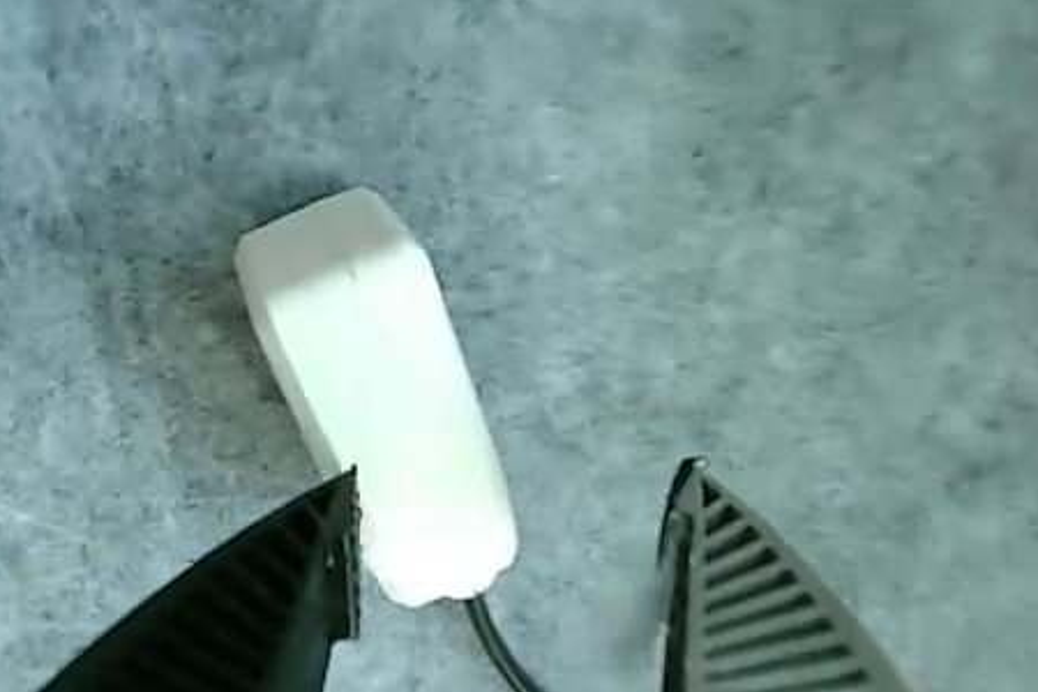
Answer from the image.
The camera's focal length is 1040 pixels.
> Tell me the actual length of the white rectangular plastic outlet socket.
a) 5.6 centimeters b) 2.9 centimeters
a)
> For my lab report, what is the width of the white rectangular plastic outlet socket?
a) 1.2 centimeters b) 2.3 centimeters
b)
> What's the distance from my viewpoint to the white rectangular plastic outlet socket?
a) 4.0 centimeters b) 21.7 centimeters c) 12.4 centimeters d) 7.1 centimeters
c)
